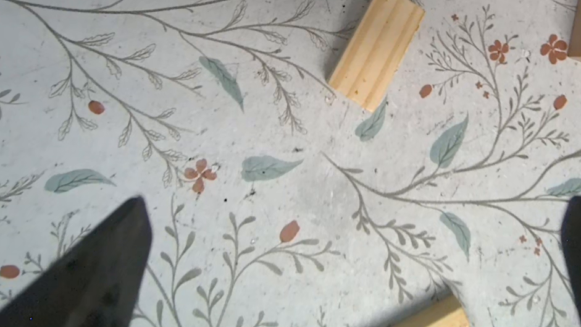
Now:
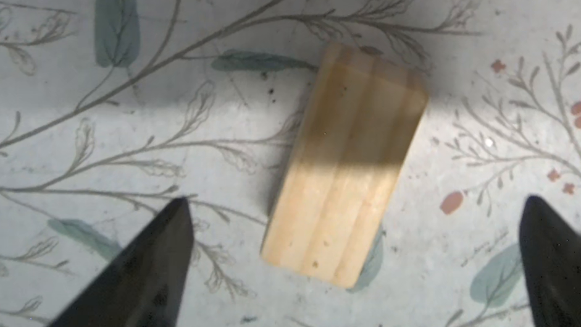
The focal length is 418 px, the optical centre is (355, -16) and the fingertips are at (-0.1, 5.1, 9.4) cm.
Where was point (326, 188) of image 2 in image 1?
[370, 48]
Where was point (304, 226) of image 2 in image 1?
[355, 67]
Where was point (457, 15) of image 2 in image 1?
out of view
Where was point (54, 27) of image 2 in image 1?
out of view
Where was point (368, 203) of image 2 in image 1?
[389, 62]
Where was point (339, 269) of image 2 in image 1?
[368, 98]
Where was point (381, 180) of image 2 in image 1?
[396, 52]
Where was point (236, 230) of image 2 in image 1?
[305, 85]
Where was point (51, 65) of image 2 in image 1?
out of view
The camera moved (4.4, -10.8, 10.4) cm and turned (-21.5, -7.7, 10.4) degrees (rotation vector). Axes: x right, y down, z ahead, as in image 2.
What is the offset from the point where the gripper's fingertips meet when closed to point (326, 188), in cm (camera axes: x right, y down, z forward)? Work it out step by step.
Same point in image 1: (370, 48)
Lens distortion: small
With the camera's turn undone = (370, 48) rotated by (21.5, 7.7, -10.4) degrees = (425, -120)
Disparity in y = -120 - 188 = -308 px
Pixels from centre = -120 - (-16) = -104 px
Depth = (focal length * move down - pixels from centre * move ahead) / disparity = (418 * (-10.8) - (-104) * 10.4) / (-308) = (-4514.4 - (-1081.6)) / (-308) = -3432.8 / (-308) = 11.1 cm
Right of the camera ~ -0.8 cm
Down from the camera ~ 5.1 cm
From the fingertips = (right, down, depth) - fingertips = (-0.8, 5.1, 11.1) - (-0.1, 5.1, 9.4) = (-0.7, 0.0, 1.7) cm
Between the fingers? no
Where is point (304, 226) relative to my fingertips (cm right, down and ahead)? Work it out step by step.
Same point in image 1: (355, 67)
Lens distortion: small
With the camera's turn undone = (355, 67) rotated by (21.5, 7.7, -10.4) degrees = (413, -98)
Disparity in y = -98 - 226 = -324 px
Pixels from centre = -98 - (-16) = -82 px
Depth = (focal length * move down - pixels from centre * move ahead) / disparity = (418 * (-10.8) - (-82) * 10.4) / (-324) = (-4514.4 - (-852.8)) / (-324) = -3661.6 / (-324) = 11.3 cm
Right of the camera ~ -1.4 cm
Down from the camera ~ 6.1 cm
From the fingertips = (right, down, depth) - fingertips = (-1.4, 6.1, 11.3) - (-0.1, 5.1, 9.4) = (-1.3, 1.0, 1.9) cm
Between the fingers? maybe
